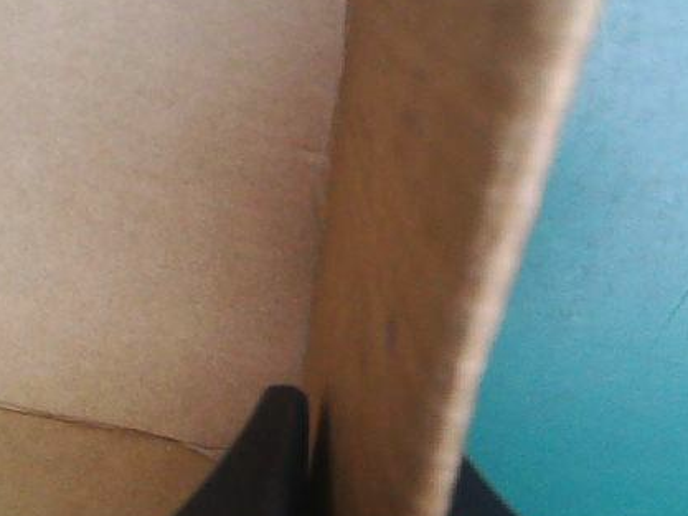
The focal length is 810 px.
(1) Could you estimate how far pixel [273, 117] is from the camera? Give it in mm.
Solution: 160mm.
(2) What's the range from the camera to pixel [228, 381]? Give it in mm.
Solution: 181mm.
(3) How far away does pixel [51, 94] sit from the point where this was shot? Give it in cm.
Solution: 16.1cm.
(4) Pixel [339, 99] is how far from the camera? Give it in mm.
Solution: 157mm.
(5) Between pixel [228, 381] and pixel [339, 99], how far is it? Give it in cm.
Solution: 6.7cm.
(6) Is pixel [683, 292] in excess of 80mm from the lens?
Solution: Yes.
